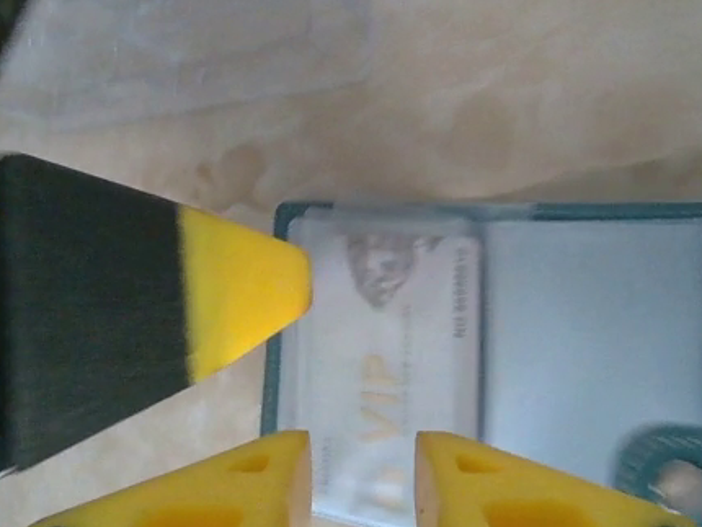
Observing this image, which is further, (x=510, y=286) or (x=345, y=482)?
(x=345, y=482)

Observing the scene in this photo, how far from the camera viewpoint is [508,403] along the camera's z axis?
17.3 centimetres

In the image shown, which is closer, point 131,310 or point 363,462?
point 131,310

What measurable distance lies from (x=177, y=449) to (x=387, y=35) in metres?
0.185

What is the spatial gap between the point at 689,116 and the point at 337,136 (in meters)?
0.111

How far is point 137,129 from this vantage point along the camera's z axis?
28.8cm

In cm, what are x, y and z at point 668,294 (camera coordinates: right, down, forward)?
(7.3, 0.7, 14.7)

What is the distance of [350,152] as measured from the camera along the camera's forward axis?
0.219 meters

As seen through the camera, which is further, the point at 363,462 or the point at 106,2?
the point at 106,2

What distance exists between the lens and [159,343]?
0.411ft

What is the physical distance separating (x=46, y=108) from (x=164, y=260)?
0.840 feet

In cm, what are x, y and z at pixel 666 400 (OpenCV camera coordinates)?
(7.3, 3.1, 14.8)

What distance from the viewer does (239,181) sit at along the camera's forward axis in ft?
0.821

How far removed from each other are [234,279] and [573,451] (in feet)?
0.311

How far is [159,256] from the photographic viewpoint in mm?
125

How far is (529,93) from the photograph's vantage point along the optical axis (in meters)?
0.181

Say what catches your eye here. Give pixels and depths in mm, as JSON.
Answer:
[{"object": "pale VIP card", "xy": [384, 330], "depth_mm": 198}]

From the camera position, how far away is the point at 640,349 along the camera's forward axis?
151 mm
